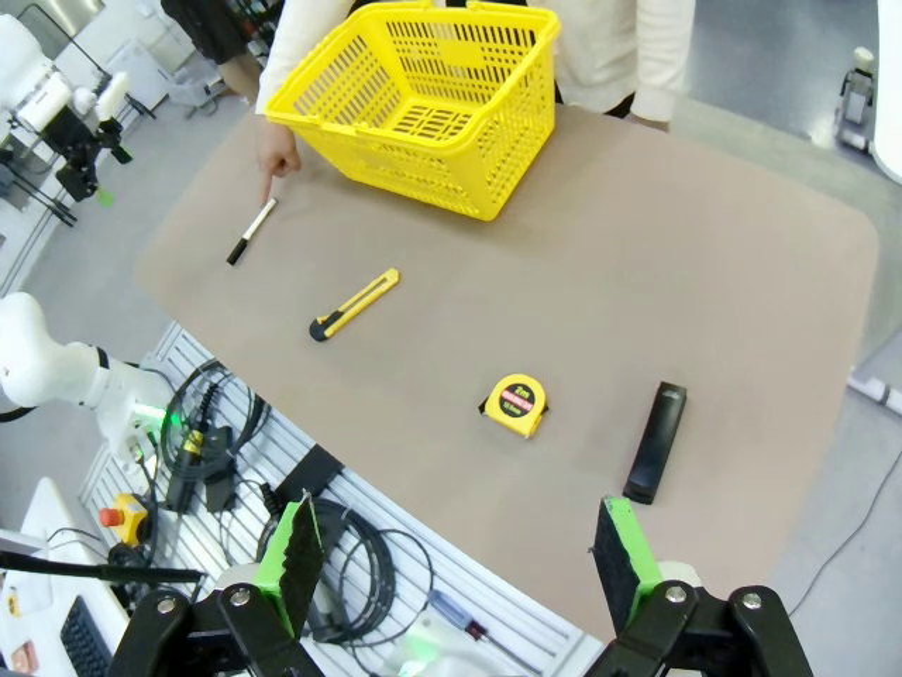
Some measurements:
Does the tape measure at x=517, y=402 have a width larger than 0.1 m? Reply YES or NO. NO
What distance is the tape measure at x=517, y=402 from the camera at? Looks like 21.0 in.
